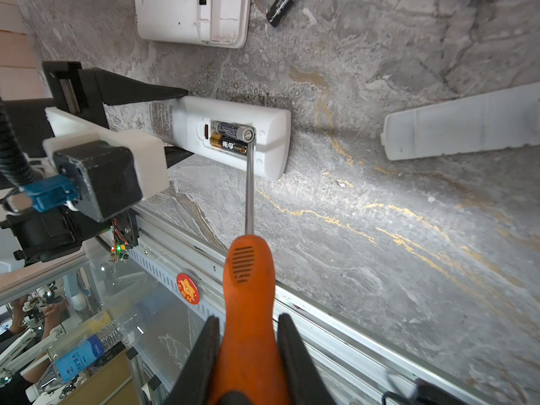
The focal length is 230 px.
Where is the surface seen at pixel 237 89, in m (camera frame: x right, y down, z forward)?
(-0.028, -0.088, 0.187)

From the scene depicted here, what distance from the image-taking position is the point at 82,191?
98mm

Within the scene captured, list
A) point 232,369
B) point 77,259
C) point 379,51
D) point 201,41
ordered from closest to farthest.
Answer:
point 232,369 < point 379,51 < point 201,41 < point 77,259

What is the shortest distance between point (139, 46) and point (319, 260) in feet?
0.93

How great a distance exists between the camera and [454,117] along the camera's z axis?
4.83 inches

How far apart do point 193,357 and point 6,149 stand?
10.8 centimetres

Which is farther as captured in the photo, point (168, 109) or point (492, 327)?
point (168, 109)

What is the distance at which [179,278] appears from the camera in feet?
1.07

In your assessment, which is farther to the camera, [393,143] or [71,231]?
[71,231]

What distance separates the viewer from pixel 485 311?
146 millimetres

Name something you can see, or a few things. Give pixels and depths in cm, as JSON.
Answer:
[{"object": "silver-blue battery", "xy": [232, 129], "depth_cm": 17.5}, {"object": "orange-handled screwdriver", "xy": [248, 273], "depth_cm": 8.8}, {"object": "white cover plate", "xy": [465, 119], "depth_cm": 12.1}]

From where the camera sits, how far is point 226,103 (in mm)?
179

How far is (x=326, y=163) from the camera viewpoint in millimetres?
167

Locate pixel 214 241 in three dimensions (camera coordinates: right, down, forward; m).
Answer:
(-0.068, 0.044, 0.269)

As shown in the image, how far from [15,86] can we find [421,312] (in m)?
0.82

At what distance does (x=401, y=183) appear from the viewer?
147mm

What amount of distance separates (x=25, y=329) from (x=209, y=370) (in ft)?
4.72

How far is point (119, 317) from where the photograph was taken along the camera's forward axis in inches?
25.35
